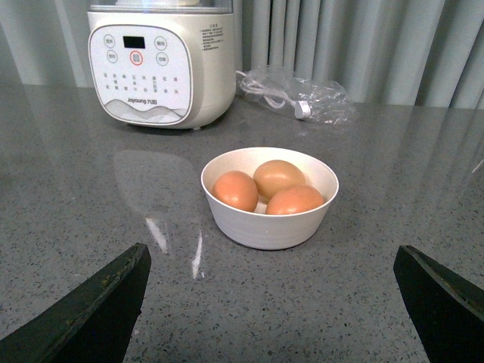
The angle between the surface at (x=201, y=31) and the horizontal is 86°.
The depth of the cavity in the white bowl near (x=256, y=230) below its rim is 45 millimeters.
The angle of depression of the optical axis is 30°.
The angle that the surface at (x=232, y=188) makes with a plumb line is 73°.
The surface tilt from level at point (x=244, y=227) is 75°.
